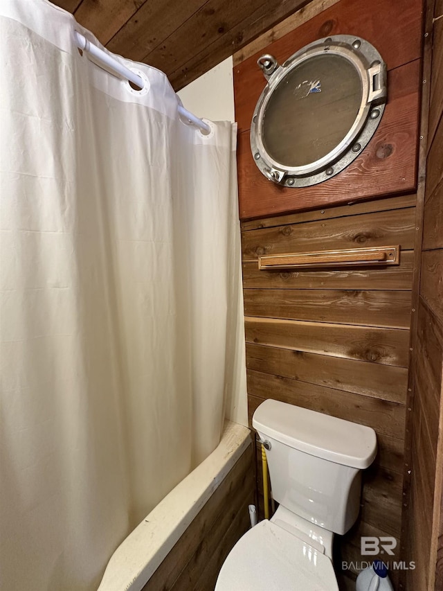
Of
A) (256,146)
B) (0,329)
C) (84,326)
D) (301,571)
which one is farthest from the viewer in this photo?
(256,146)

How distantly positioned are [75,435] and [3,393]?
207mm

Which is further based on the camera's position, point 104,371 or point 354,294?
point 354,294

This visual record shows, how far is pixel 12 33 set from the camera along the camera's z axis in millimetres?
499

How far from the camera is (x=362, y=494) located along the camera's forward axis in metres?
0.91

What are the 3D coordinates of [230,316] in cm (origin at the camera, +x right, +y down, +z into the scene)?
(5, 10, 118)

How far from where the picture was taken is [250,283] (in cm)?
112

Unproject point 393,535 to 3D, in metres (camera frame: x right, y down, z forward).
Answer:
(0.61, 0.86, 0.87)

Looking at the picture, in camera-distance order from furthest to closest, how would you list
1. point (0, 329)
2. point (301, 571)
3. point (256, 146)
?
point (256, 146)
point (301, 571)
point (0, 329)

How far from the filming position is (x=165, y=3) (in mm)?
843

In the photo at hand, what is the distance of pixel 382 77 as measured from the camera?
28.6 inches

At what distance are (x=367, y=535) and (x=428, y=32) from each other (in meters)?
1.65

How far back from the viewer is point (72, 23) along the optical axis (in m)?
0.58

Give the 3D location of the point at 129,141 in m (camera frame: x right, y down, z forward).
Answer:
(-0.28, -0.48, 0.75)

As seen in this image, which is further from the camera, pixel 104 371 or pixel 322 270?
pixel 322 270

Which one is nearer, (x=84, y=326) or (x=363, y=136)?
(x=84, y=326)

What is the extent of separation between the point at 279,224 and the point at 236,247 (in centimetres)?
22

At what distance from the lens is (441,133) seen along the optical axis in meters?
0.48

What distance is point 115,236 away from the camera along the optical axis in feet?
2.46

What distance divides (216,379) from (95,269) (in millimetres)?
675

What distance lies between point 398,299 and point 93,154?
101 centimetres

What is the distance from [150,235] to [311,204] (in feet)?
1.93

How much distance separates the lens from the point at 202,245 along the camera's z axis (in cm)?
103
